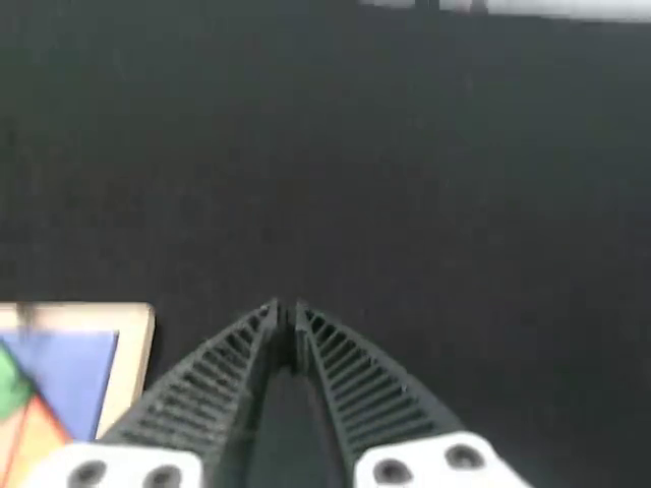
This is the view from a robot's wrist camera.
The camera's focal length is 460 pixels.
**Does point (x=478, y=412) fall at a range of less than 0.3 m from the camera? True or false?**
True

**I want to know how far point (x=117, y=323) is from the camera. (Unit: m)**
0.188 m

